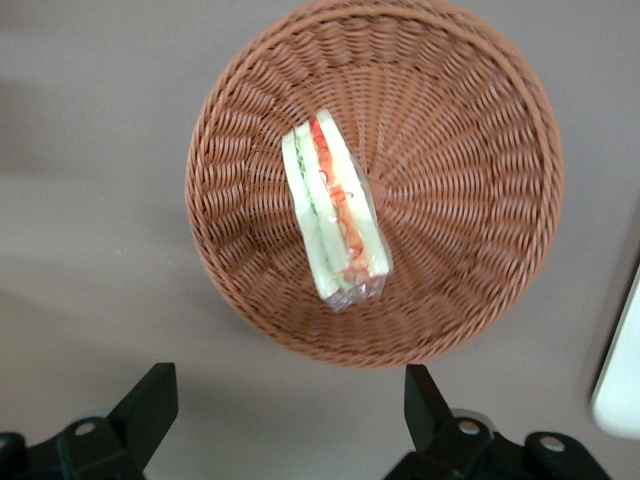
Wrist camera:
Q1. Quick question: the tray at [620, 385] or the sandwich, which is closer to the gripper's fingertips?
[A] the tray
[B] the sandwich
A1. B

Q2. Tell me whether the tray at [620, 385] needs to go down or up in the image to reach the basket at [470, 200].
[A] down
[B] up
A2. B

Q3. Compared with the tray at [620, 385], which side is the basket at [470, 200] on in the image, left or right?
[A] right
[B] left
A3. B

